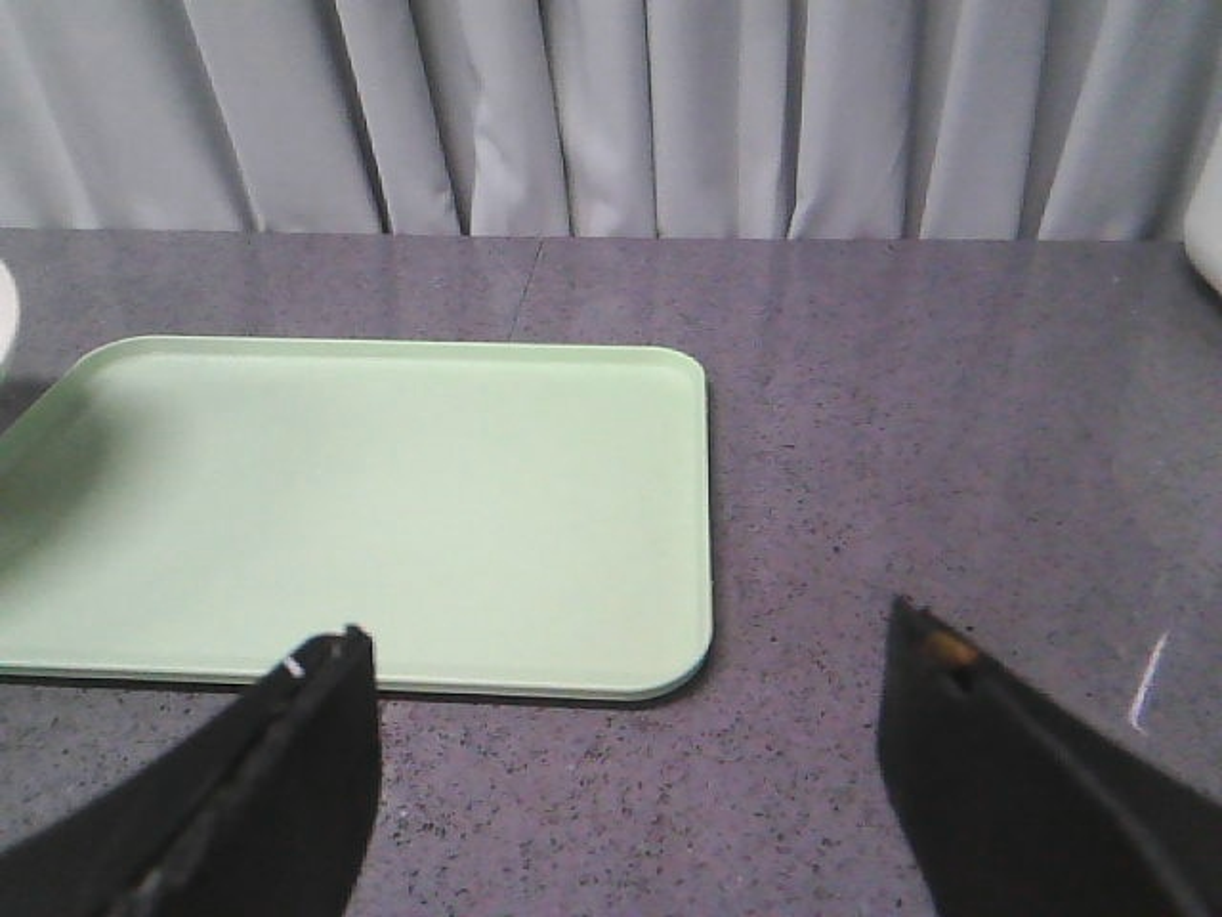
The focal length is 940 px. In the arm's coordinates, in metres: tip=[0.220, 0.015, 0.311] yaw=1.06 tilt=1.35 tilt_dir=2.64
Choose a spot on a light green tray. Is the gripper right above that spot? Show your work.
Light green tray: pixel (218, 501)
Where the gripper would land: below the image
Gap right in the image ≈ -0.207 m
Gap up in the image ≈ 0.293 m
Image right, in the arm's axes = (cos(yaw), sin(yaw)) = (cos(1.06), sin(1.06)) = (0.489, 0.872)
Image up, in the arm's axes = (-sin(yaw), cos(yaw)) = (-0.872, 0.489)
Move = gap right × image right + gap up × image up = -0.207 × (0.489, 0.872) + 0.293 × (-0.872, 0.489) = (-0.357, -0.037) m
Target = tip + move = (0.220, 0.015) + (-0.357, -0.037) = (-0.137, -0.022) m
Distance to move = √((-0.357)² + (-0.037)²) = 0.359 m
Lined up (within 0.02 m)? 0.359 ≥ 0.02, so no
